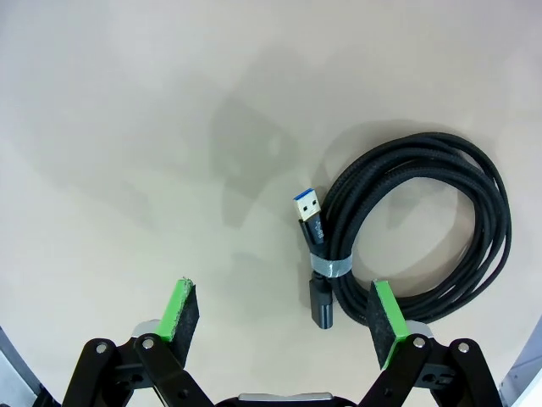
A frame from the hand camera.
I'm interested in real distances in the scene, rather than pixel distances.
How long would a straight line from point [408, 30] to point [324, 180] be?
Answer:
Approx. 9.3 cm.
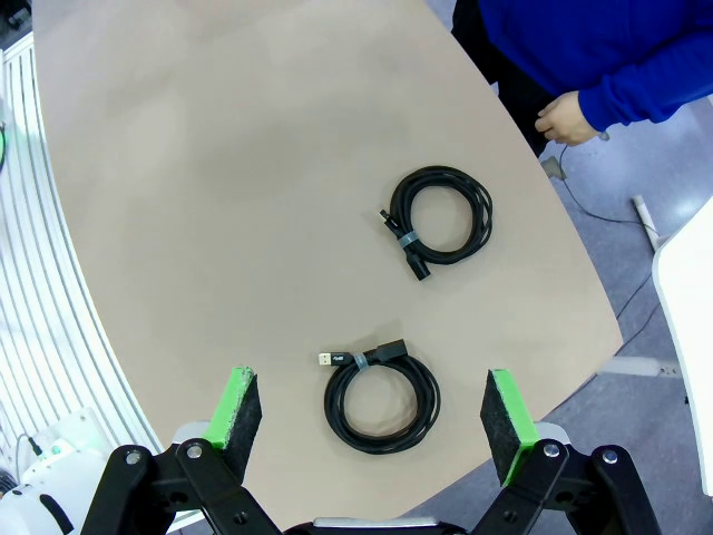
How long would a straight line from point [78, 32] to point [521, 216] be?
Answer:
Approx. 72.8 cm.
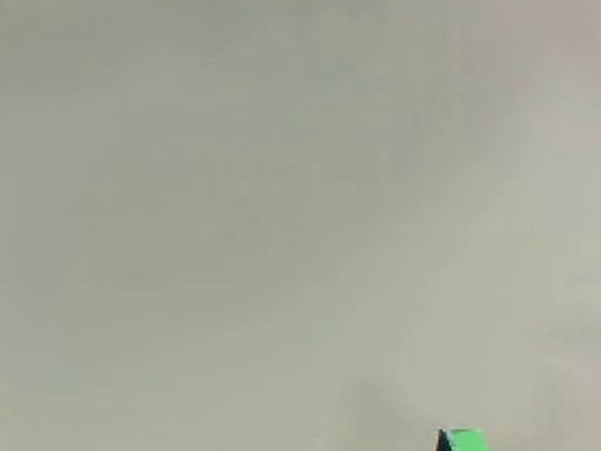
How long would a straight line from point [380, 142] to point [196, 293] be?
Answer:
Approx. 12.3 cm.
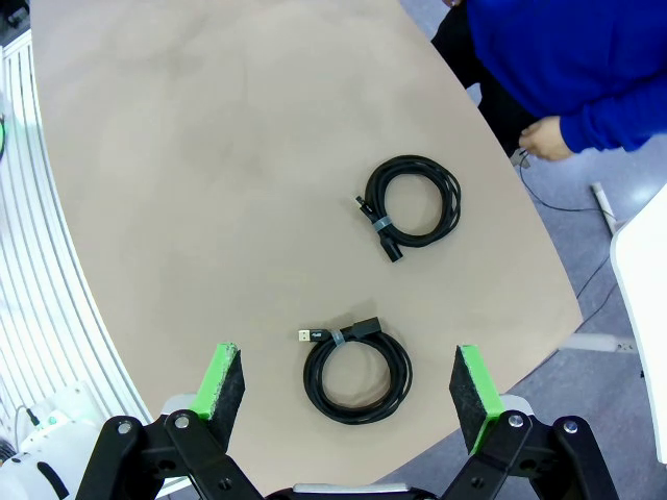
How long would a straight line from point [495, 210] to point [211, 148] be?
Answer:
Approx. 39.5 cm.
